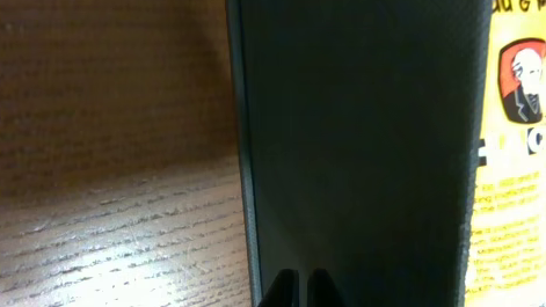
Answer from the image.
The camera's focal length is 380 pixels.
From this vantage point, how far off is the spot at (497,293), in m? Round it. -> 0.08 meters
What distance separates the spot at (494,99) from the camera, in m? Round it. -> 0.07 meters
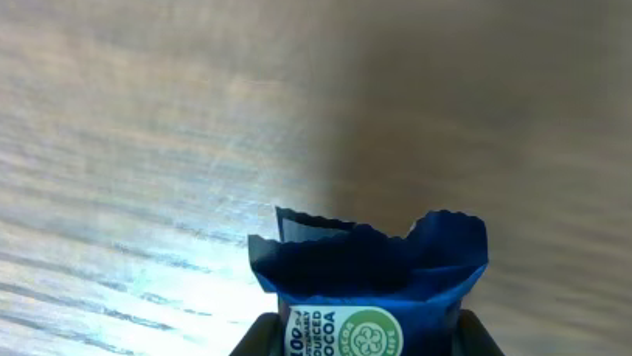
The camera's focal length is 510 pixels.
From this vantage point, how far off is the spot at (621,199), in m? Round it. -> 0.13 meters
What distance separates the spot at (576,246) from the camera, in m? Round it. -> 0.14 meters
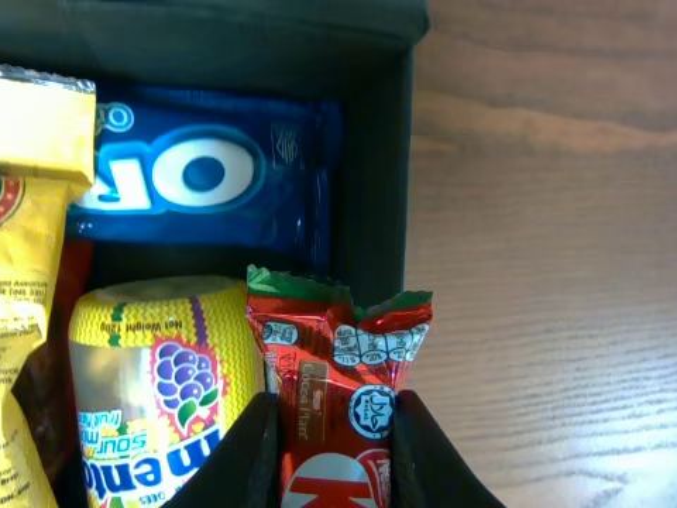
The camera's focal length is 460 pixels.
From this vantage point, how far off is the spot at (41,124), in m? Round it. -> 0.12 meters
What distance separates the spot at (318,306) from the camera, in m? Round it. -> 0.09 meters
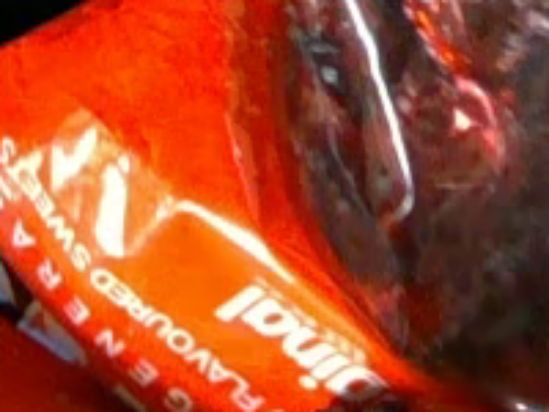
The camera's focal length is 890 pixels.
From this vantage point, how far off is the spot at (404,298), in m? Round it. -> 0.09 meters
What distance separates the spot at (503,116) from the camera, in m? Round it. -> 0.09 meters
